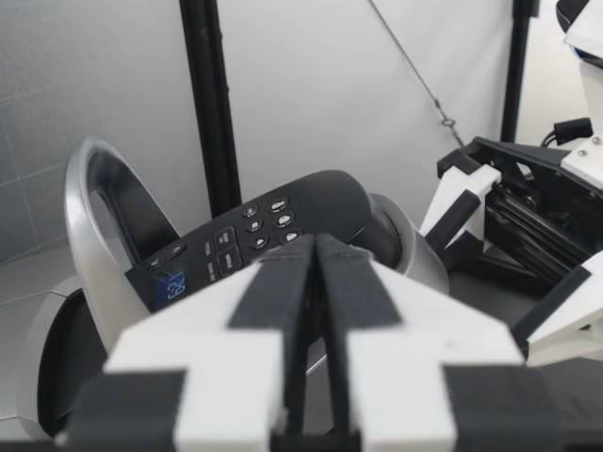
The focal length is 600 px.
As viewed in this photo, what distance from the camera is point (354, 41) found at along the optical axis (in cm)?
55.8

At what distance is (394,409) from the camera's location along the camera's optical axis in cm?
5.5

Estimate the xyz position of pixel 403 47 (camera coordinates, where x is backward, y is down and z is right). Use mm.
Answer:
(-619, -181, 86)

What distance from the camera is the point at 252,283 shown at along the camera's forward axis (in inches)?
3.48

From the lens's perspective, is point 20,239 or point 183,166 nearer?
point 20,239

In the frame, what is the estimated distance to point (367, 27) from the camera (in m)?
0.565

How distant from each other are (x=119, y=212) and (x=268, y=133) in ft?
0.802

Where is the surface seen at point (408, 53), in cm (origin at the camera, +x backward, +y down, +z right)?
(-62.8, -17.8, 9.2)

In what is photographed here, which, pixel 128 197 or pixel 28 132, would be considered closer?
pixel 128 197

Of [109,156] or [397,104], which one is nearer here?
[109,156]

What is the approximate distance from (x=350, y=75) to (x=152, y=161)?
22.3 centimetres

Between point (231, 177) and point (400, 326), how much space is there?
0.411 meters

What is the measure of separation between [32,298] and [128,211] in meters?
0.067

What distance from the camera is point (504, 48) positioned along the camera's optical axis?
2.574ft

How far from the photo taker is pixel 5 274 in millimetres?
330

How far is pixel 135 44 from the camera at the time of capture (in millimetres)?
396

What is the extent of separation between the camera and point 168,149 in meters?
0.442
